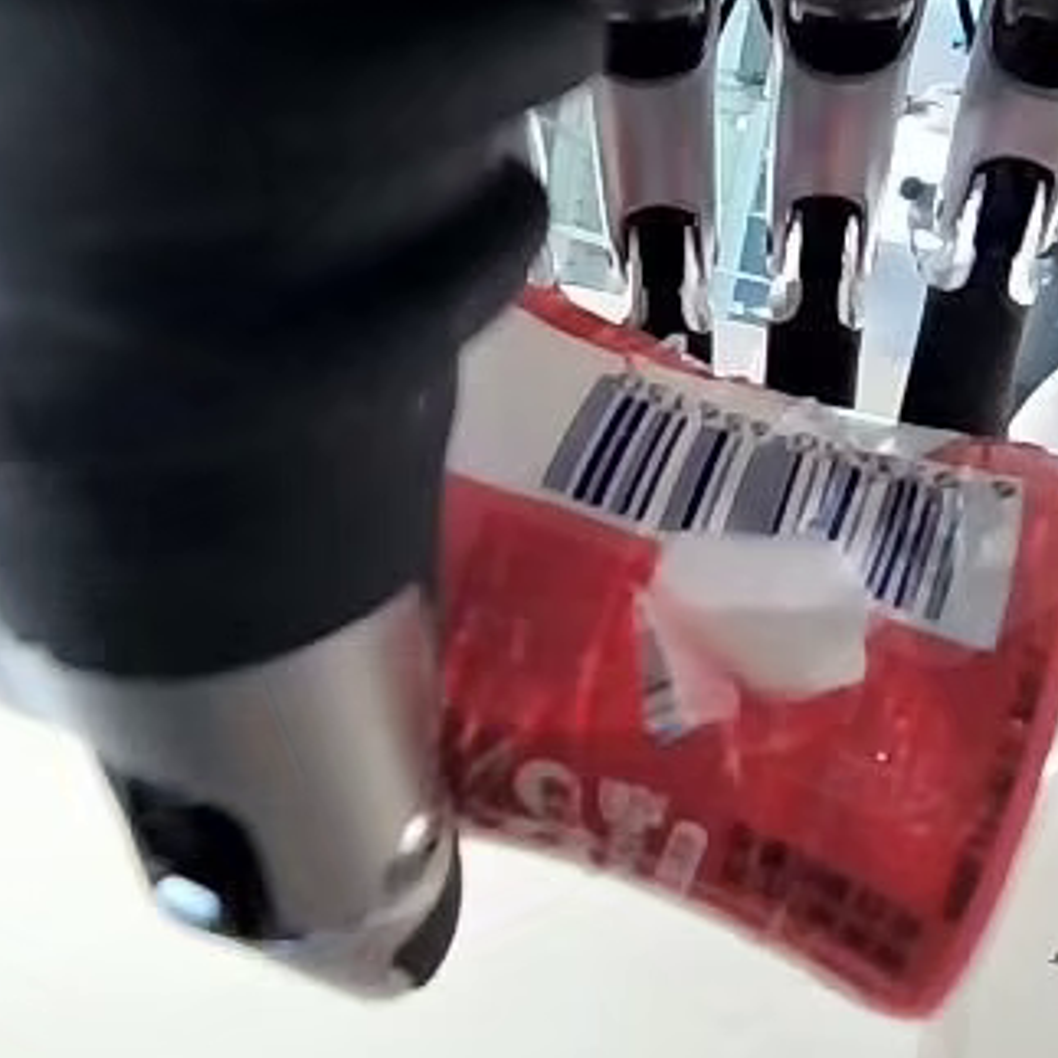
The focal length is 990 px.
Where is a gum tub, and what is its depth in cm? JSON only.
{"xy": [781, 673], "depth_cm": 9.0}
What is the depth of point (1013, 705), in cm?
8.8
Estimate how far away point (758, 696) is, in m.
0.09
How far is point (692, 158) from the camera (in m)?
0.15
